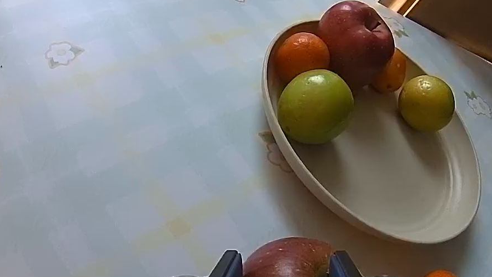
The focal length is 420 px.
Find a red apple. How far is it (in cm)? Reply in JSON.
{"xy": [357, 38], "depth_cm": 27.7}
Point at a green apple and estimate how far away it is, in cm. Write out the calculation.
Pixel: (314, 109)
Opposite edges: (287, 135), (342, 80)
Apparent size = sqrt((342 - 287)**2 + (135 - 80)**2) = 78 px
Real size ~ 4.9 cm
Distance from the camera = focal length * real size / apparent size = 420 * 4.9 / 78 = 26.4 cm
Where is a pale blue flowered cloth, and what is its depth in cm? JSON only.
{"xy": [55, 51], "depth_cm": 22.4}
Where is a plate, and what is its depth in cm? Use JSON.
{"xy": [397, 181], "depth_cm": 29.8}
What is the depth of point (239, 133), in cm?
25.8
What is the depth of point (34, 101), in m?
0.202
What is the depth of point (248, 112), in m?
0.271
